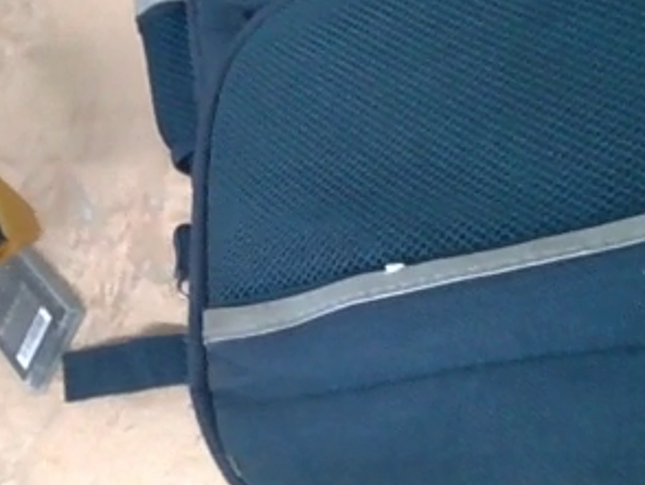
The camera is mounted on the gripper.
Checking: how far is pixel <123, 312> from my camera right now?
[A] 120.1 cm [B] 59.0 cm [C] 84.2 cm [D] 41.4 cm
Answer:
[D] 41.4 cm
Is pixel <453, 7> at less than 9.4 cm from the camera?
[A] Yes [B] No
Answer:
[B] No
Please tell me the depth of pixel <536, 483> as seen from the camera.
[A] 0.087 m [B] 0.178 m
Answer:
[B] 0.178 m
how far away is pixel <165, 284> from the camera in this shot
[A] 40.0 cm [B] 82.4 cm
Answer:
[A] 40.0 cm
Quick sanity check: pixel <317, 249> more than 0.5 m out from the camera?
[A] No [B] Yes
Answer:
[A] No
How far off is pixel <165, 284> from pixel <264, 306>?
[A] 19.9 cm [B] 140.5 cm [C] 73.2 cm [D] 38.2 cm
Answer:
[A] 19.9 cm
